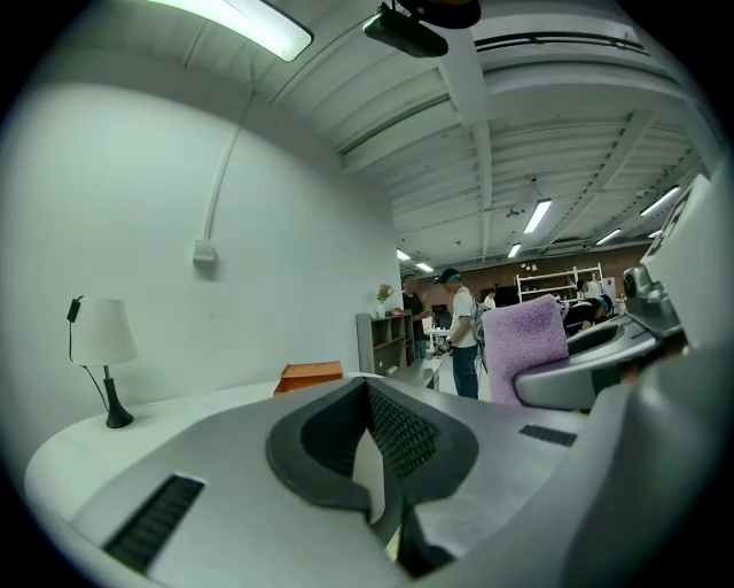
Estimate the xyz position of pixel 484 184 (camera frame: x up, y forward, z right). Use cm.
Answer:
(132.4, 165.1, 145.9)

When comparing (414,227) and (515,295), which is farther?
(515,295)

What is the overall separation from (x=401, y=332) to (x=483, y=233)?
9.628 feet

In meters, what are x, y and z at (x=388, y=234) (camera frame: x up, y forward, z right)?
(0.708, 2.023, 0.290)

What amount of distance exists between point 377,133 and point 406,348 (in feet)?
7.039

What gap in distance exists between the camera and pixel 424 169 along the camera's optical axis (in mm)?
1724

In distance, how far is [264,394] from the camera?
58.2 cm

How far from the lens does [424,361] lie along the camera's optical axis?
72.79 inches

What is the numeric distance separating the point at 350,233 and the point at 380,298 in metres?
0.617

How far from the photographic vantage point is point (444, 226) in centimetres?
309.0

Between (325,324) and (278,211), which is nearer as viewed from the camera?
(278,211)

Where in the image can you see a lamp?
(101, 342)

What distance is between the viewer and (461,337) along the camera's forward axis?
4.812 feet

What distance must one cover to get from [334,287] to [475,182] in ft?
7.438

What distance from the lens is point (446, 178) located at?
183.5 centimetres

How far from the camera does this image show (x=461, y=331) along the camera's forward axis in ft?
4.764

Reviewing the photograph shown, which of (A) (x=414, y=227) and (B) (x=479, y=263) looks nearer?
(A) (x=414, y=227)

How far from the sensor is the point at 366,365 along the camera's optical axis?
1302 mm
